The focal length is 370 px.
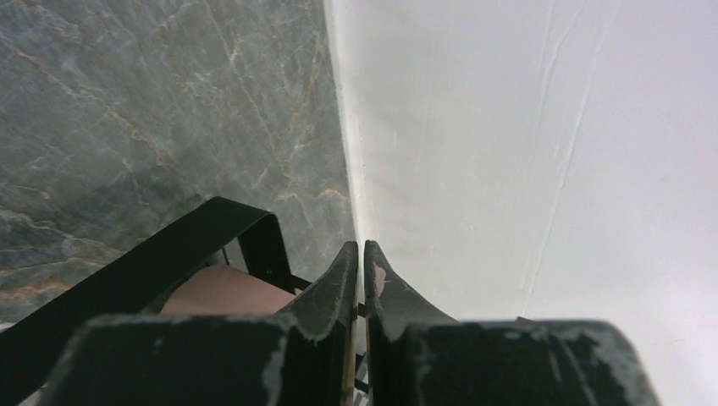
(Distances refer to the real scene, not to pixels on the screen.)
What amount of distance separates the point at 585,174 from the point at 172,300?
37.0 cm

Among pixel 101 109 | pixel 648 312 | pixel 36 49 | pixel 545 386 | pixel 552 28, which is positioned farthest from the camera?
pixel 648 312

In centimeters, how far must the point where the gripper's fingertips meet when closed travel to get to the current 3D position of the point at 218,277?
16.3

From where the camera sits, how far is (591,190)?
1.171 feet

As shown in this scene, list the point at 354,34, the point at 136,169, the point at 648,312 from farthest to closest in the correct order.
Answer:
1. the point at 648,312
2. the point at 354,34
3. the point at 136,169

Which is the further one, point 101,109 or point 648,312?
point 648,312

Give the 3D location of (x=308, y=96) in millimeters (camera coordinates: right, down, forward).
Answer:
(-55, -105, 357)

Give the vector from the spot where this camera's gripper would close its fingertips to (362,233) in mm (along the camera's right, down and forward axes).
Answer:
(-1, 25, 389)

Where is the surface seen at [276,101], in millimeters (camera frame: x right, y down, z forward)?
(-77, -89, 319)

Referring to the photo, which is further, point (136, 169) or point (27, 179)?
point (136, 169)

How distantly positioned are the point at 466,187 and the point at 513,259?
0.371ft

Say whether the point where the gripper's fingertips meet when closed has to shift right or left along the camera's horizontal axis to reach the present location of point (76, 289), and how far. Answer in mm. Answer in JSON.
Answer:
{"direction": "left", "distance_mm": 146}

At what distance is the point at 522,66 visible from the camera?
323mm

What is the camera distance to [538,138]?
13.91 inches

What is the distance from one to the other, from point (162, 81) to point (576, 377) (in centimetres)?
26.1

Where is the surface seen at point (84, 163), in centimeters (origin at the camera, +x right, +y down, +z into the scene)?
(-15.5, -2.2, 20.0)

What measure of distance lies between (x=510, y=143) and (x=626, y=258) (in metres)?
0.173

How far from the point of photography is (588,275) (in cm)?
41.3

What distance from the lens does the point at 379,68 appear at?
0.389 meters

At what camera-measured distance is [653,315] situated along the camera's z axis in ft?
1.320

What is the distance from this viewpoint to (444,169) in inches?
16.70

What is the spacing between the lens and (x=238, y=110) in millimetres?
285

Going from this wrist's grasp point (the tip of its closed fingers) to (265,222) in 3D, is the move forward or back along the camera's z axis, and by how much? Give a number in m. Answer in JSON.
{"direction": "forward", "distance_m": 0.098}

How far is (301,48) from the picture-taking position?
0.331 meters

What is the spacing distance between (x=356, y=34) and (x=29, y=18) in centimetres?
26.9

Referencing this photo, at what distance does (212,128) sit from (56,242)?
0.118m

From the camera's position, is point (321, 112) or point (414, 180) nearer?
point (321, 112)
